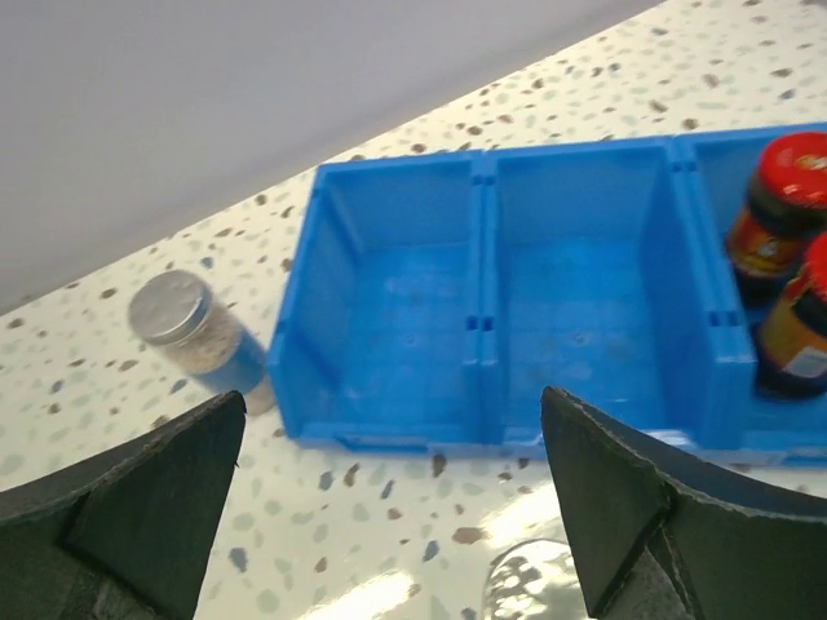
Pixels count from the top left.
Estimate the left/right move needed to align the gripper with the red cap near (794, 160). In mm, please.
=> 256 mm to the right.
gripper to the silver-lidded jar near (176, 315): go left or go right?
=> Left.
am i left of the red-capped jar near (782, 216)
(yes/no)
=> Yes.
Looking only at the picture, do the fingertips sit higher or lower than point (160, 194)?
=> Lower.
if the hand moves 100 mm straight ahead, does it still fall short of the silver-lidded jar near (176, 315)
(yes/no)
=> Yes.
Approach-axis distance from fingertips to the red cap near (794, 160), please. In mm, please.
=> 213 mm.
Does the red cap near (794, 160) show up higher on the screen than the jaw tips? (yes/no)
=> Yes.
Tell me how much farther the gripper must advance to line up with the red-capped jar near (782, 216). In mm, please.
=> 190 mm.
